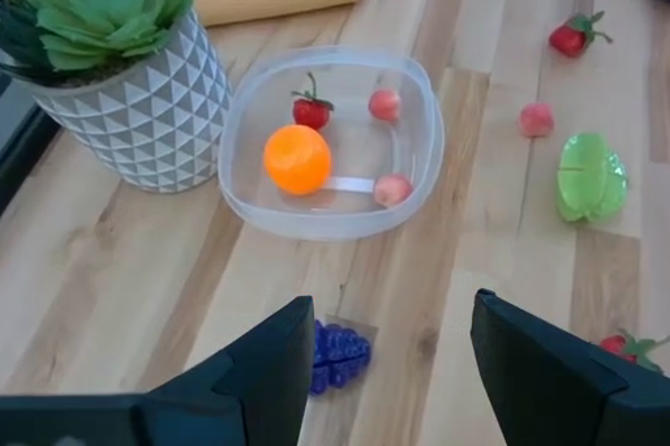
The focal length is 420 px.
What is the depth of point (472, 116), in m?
0.38
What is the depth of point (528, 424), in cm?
7.7
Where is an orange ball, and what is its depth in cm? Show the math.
Pixel: (297, 158)
Opposite edges: (297, 124), (297, 194)
Span in pixels = 194 - 124 = 70 px
Real span ~ 5.5 cm
Distance from the camera = focal length * real span / span in pixels = 420 * 5.5 / 70 = 33.0 cm
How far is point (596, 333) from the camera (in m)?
0.30
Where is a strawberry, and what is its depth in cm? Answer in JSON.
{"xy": [309, 111], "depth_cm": 35.7}
